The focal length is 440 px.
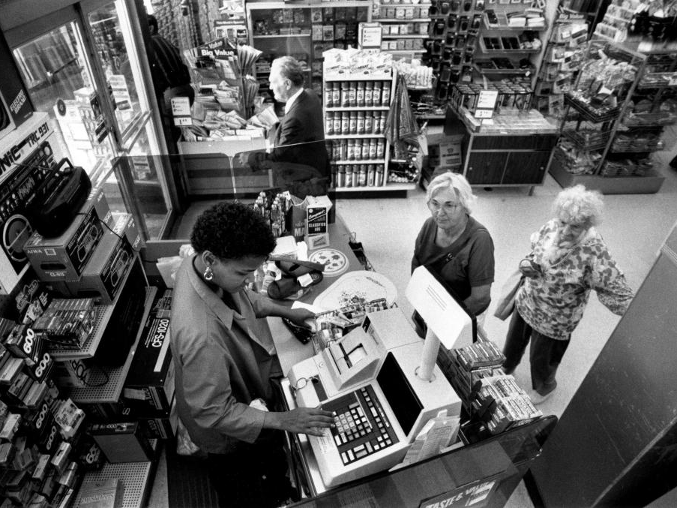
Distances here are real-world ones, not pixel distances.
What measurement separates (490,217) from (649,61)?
2.64m

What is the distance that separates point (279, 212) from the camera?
144 inches

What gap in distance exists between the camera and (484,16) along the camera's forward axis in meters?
7.59

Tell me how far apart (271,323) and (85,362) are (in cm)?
126

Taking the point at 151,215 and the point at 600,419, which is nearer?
the point at 600,419

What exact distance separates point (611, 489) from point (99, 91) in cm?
471

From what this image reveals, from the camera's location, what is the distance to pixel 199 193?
5.18 m

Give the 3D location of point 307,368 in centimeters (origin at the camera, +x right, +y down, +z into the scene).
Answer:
(-15, 56, 215)

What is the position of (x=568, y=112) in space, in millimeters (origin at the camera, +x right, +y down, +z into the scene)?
(3436, -2104, 6584)

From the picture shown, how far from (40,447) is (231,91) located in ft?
14.9

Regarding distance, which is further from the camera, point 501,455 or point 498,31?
point 498,31

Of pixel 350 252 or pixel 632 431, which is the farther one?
pixel 350 252

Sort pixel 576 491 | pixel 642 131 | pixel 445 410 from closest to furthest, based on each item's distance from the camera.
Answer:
pixel 445 410 < pixel 576 491 < pixel 642 131

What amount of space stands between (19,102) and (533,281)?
3.35m

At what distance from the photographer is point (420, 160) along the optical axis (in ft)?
20.1

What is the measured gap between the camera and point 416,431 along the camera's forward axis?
1.80 meters

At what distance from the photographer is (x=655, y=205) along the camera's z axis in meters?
6.47

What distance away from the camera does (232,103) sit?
226 inches

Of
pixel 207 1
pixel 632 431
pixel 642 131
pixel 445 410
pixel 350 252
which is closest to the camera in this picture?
pixel 445 410

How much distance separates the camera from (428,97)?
595 cm

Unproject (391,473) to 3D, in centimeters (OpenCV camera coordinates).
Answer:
(21, 88, 177)

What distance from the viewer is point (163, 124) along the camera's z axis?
526 cm

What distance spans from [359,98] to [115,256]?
3.78 meters
